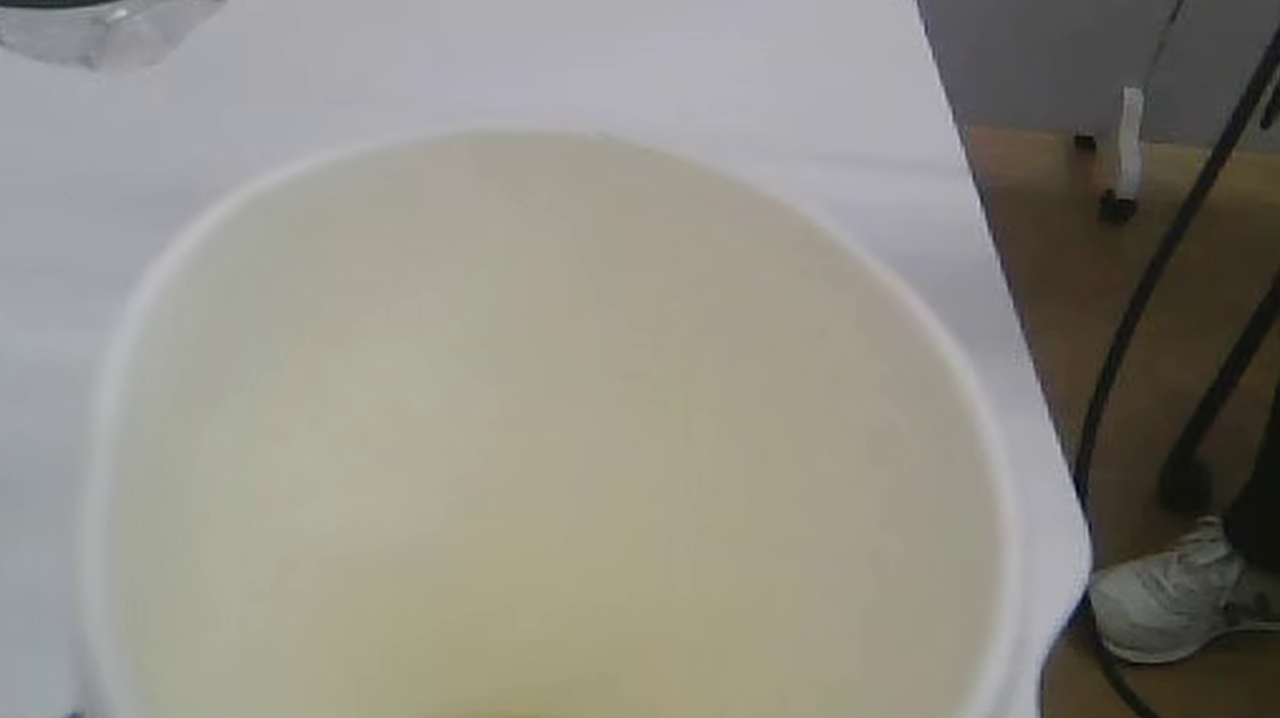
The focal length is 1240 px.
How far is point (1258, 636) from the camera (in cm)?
133.2
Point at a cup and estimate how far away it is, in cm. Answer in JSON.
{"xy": [553, 547], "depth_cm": 13.5}
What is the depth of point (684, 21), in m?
0.556
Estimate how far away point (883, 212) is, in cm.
43.7
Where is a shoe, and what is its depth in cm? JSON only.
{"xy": [1190, 593], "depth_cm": 127.4}
